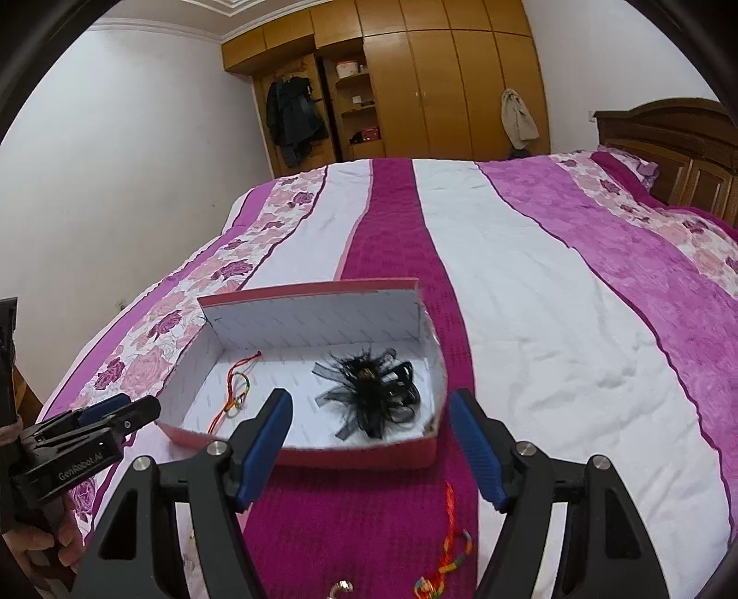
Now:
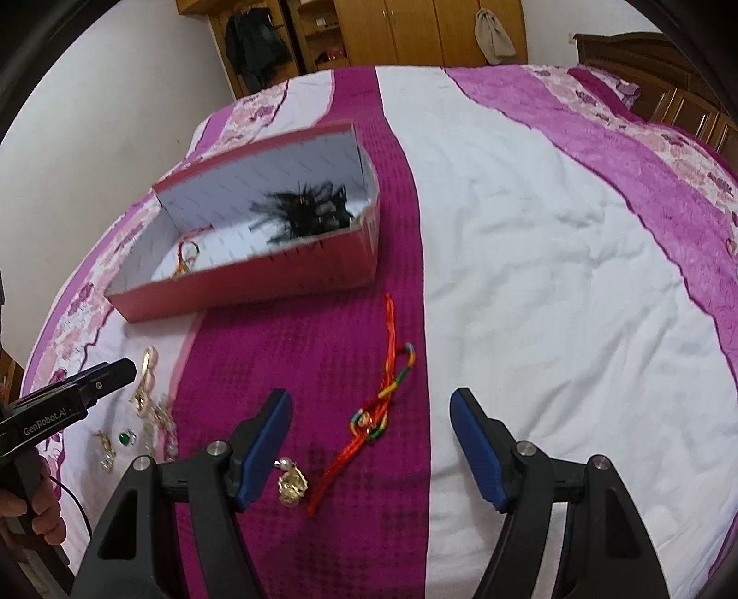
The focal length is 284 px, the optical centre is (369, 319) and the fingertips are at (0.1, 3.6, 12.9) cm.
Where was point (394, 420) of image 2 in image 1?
[448, 585]
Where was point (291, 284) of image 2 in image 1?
[360, 466]
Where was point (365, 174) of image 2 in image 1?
[422, 332]
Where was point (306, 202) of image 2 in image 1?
[372, 376]
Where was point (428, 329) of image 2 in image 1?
[481, 516]
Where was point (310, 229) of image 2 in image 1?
[377, 409]
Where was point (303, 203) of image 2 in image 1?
[369, 377]
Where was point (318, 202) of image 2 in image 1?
[381, 373]
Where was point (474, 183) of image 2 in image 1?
[524, 342]
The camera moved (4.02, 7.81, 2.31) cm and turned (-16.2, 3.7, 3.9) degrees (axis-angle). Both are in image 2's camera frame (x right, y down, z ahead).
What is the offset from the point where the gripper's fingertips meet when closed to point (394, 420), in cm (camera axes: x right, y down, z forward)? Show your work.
Same point in image 1: (448, 585)
Lens distortion: too large to triangulate
Depth by eye ≈ 13.7 cm
Right of the camera ≈ 1.3 cm
Down from the camera ≈ 5.1 cm
Offset = (right, down, depth) - fingertips = (1.3, 5.1, 13.7) - (0.1, 3.6, 12.9) = (1.2, 1.5, 0.8) cm
Between the fingers? maybe
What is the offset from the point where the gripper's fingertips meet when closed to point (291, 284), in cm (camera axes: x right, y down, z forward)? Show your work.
Same point in image 1: (360, 466)
Lens distortion: too large to triangulate
Depth by eye ≈ 19.4 cm
Right of the camera ≈ -5.5 cm
Down from the camera ≈ -2.4 cm
Offset = (right, down, depth) - fingertips = (-5.5, -2.4, 19.4) - (0.1, 3.6, 12.9) = (-5.6, -6.0, 6.5) cm
Between the fingers? no
